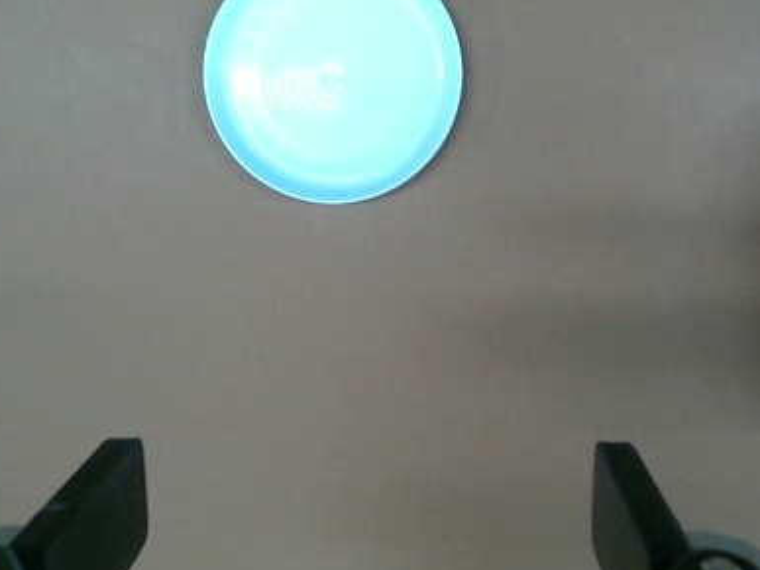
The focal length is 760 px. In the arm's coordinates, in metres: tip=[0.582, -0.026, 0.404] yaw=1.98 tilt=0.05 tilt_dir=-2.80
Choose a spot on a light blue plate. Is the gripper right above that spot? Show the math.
Light blue plate: pixel (334, 59)
Spot straight below the gripper: (402, 259)
Offset right in the image ≈ -0.046 m
Offset up in the image ≈ 0.148 m
Image right, in the arm's axes = (cos(yaw), sin(yaw)) = (cos(1.98), sin(1.98)) = (-0.398, 0.917)
Image up, in the arm's axes = (-sin(yaw), cos(yaw)) = (-0.917, -0.398)
Move = offset right × image right + offset up × image up = -0.046 × (-0.398, 0.917) + 0.148 × (-0.917, -0.398) = (-0.117, -0.101) m
Target = tip + move = (0.582, -0.026) + (-0.117, -0.101) = (0.465, -0.127) m
Distance to move = √((-0.117)² + (-0.101)²) = 0.155 m
Lined up (within 0.02 m)? 0.155 ≥ 0.02, so no
